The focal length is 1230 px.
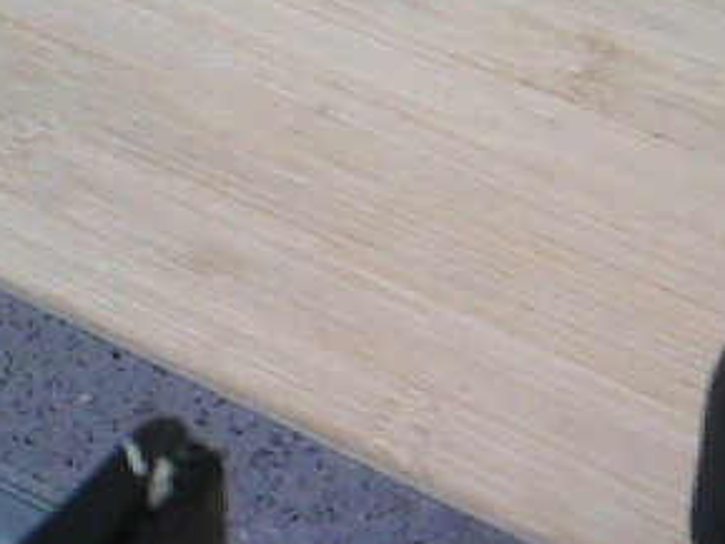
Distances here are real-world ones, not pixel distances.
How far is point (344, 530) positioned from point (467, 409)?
1.67 inches

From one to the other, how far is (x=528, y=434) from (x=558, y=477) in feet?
0.040

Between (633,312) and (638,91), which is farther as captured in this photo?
(638,91)

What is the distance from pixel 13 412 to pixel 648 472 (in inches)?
6.32

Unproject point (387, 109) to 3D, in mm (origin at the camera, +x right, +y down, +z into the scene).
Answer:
(7, -44, 335)

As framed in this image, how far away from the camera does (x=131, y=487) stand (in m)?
0.099

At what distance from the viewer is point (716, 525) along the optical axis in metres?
0.107

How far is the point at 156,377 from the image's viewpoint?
32.9 cm

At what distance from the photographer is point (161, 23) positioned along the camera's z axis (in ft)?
1.150

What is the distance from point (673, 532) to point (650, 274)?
6.3 cm

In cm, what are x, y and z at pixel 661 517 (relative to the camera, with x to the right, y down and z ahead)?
(6.9, 5.6, 28.9)

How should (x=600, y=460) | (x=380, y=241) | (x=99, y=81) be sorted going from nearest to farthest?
(x=600, y=460) < (x=380, y=241) < (x=99, y=81)

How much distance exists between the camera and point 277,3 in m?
0.350

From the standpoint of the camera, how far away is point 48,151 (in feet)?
1.107

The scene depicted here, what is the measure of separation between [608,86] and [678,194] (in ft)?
0.121

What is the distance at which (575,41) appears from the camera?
339mm

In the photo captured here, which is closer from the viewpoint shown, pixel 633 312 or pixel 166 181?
pixel 633 312

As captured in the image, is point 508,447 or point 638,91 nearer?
point 508,447

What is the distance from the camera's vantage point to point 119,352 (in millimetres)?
332

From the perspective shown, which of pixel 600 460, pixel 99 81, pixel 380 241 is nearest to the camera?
pixel 600 460

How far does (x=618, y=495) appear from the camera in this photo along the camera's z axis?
0.955ft

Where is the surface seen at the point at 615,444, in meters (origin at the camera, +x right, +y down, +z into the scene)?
(0.060, 0.041, 0.296)

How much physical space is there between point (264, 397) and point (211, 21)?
112mm
